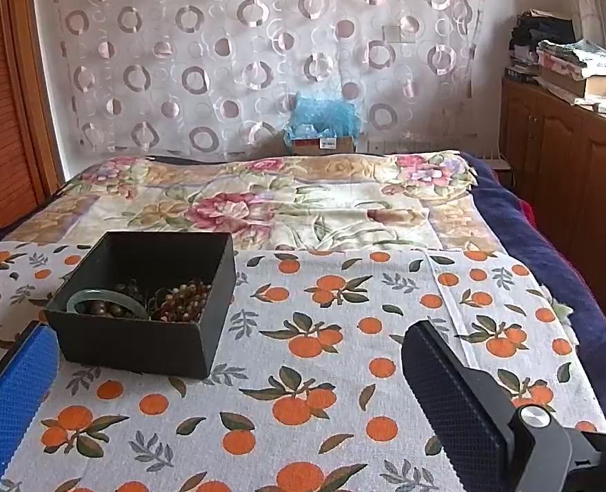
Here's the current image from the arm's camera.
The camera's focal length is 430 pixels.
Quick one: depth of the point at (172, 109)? Estimated at 6.8 ft.
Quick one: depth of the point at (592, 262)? Estimated at 4.4 ft.
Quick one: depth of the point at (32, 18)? Estimated at 5.6 ft.
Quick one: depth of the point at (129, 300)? Estimated at 1.2 ft.
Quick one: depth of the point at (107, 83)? Estimated at 6.5 ft.
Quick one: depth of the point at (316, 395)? Estimated at 1.0 ft.
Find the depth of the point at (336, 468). 0.8 ft or so.
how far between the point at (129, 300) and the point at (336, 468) About 0.7 ft, straight-line.
